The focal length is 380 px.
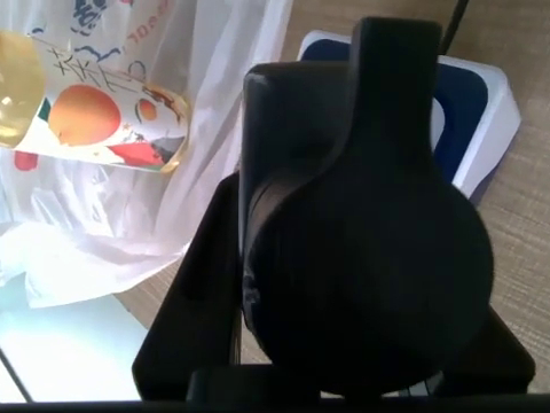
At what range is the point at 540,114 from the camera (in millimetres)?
173

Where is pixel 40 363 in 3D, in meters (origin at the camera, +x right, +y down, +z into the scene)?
(-1.123, 0.750, 1.766)

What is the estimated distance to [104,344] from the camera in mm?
1512

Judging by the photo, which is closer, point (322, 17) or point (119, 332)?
point (322, 17)

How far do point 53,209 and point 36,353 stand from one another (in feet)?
6.44

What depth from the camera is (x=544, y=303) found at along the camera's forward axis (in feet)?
0.55

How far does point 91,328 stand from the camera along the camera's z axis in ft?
5.19

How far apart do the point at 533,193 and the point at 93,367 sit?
1751 mm

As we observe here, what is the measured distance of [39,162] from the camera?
277mm

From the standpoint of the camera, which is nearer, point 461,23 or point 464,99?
point 464,99

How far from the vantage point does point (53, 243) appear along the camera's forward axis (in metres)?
0.26

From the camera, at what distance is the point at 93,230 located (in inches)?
11.06

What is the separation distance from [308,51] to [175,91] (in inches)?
6.07

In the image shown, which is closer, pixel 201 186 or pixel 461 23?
pixel 461 23

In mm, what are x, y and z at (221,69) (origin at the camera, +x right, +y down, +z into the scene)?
(-39, -100, 272)

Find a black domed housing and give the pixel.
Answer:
(362,264)

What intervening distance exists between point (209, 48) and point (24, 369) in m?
2.18

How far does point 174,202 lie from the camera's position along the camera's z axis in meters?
0.27
